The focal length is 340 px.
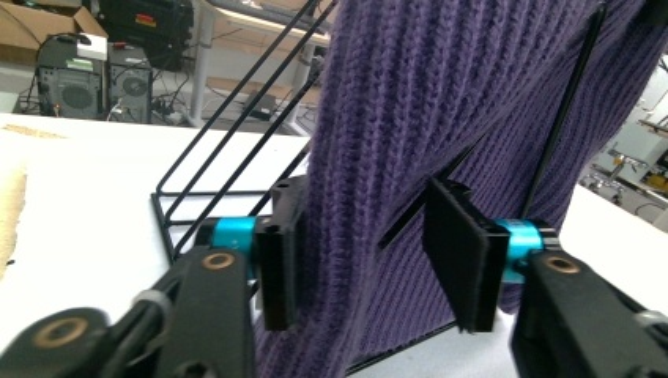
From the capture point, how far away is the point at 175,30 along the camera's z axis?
237.3 cm

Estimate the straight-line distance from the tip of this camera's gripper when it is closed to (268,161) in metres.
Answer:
0.242

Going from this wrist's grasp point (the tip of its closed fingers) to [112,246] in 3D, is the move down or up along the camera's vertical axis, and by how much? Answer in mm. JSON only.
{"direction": "down", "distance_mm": 26}

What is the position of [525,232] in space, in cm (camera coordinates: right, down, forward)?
(4.4, 1.0, 7.8)

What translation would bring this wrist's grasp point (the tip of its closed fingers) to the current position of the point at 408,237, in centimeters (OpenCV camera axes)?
(2.0, 1.2, 2.3)

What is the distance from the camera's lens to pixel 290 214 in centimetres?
8.3

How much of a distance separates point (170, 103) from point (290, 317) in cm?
215.6

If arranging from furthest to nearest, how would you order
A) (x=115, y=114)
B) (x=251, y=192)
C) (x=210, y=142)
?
(x=115, y=114) → (x=210, y=142) → (x=251, y=192)

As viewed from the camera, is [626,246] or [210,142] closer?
[210,142]

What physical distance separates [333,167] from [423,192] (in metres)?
0.031

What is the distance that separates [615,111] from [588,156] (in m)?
0.022

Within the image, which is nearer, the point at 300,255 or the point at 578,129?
the point at 300,255

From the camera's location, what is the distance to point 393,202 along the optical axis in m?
0.088

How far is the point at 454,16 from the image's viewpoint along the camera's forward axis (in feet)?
0.247

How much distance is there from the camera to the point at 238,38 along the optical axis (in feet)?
6.575

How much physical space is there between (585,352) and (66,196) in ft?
0.879

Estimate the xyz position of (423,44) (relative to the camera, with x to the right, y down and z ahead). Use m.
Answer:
(0.021, -0.034, 0.079)

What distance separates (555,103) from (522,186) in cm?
4.4

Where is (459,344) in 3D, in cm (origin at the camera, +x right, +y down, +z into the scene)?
(7.8, 9.7, 21.2)

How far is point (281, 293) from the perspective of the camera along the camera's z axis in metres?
0.078

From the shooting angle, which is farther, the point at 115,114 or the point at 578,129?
the point at 115,114

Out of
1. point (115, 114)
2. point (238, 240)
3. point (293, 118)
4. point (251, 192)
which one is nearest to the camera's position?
point (238, 240)

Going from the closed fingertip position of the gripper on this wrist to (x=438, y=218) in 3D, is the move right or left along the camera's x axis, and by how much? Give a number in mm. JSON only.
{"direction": "right", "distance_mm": 19}

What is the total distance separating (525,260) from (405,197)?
34 mm

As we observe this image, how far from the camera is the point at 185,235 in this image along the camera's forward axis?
0.702 feet

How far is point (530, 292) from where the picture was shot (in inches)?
2.63

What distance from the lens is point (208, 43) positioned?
1.595 meters
